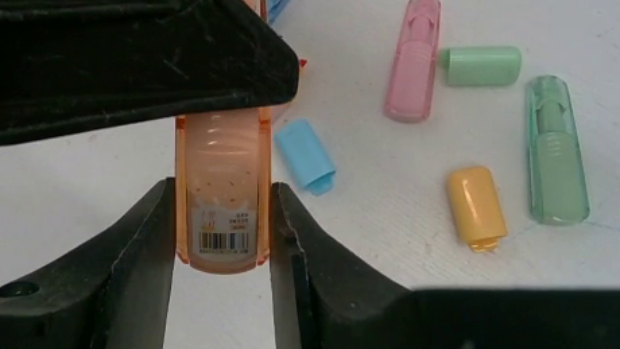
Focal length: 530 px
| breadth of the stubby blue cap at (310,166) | 24 mm |
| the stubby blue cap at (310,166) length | 46 mm |
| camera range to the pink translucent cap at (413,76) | 318 mm |
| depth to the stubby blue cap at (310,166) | 311 mm |
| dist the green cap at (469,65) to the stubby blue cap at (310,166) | 110 mm |
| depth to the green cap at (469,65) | 306 mm |
